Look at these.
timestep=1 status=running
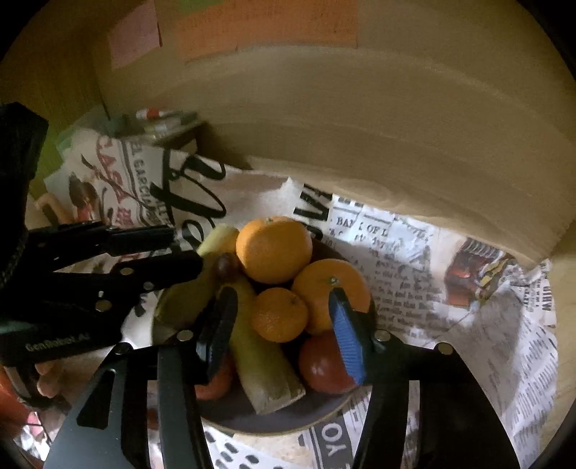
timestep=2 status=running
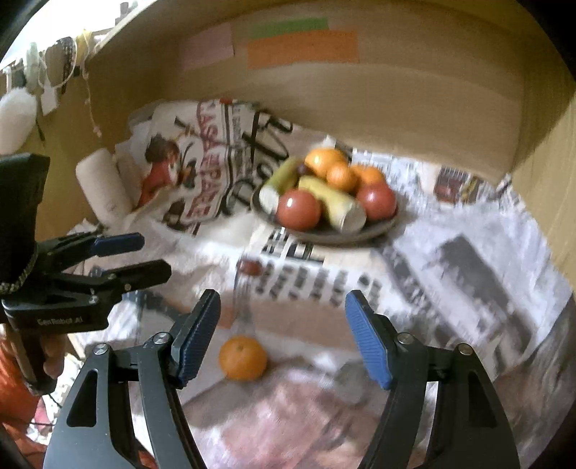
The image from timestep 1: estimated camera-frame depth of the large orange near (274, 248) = 0.174 m
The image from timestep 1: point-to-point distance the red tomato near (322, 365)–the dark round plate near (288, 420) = 0.052 m
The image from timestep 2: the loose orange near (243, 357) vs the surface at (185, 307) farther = the surface at (185, 307)
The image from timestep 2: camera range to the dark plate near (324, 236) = 0.227 m
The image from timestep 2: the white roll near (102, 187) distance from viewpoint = 0.306 m
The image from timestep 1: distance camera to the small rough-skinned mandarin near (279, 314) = 0.133 m
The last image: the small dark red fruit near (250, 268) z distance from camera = 0.219 m
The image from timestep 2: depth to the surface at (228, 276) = 0.223 m
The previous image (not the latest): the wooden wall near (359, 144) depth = 0.195 m
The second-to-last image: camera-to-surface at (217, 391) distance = 0.119 m
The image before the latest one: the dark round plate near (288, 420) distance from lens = 0.117 m
